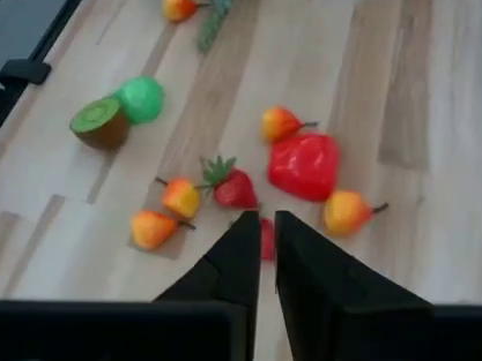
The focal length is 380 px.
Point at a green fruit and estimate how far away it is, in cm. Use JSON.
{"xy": [140, 95], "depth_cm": 34.5}
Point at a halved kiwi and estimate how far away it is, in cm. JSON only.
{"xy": [98, 125], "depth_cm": 31.5}
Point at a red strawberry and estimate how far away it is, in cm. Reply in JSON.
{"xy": [227, 179], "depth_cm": 28.4}
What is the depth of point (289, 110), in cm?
33.5
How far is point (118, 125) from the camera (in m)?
0.326
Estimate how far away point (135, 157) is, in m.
0.339
